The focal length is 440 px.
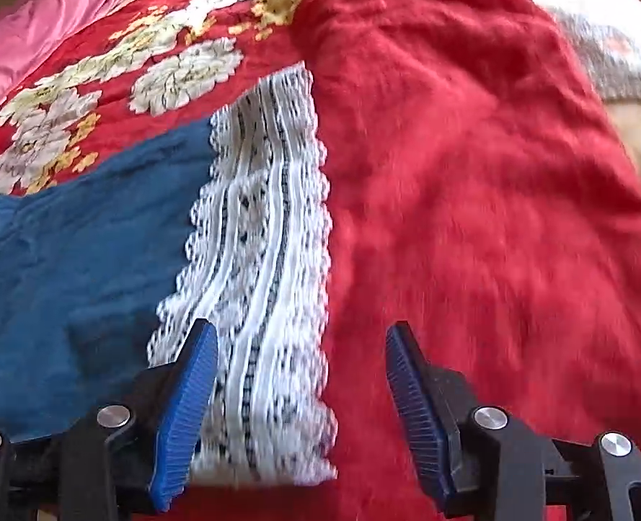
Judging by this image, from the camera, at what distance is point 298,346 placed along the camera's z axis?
147mm

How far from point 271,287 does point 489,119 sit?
0.466 feet

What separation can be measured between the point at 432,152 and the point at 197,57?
0.274 metres

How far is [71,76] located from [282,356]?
0.522 metres

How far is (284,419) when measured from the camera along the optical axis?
0.436 feet

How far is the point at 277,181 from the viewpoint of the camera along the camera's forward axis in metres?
0.197

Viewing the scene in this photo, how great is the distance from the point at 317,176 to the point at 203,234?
0.058 metres

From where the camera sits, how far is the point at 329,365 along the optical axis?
159 mm

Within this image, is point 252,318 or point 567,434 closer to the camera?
point 567,434

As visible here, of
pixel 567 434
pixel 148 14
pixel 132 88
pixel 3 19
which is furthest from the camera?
pixel 3 19

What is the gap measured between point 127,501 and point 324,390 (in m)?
0.097

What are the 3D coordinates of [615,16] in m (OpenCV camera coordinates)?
(0.215, -0.167, 0.229)

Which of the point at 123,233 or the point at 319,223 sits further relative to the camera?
the point at 123,233

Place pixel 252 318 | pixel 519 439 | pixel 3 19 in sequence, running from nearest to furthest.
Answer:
1. pixel 519 439
2. pixel 252 318
3. pixel 3 19

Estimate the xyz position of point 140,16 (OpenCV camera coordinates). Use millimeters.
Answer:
(-280, -377, 574)

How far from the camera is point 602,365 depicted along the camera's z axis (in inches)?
4.94

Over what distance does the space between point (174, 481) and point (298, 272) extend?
102mm

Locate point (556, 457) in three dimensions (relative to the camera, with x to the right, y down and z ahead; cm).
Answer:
(4.6, 3.9, 7.2)

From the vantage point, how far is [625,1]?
25.2 centimetres

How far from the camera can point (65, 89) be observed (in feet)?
1.381

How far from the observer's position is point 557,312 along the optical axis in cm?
14.2

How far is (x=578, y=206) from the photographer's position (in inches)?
6.43

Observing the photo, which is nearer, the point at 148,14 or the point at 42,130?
the point at 42,130
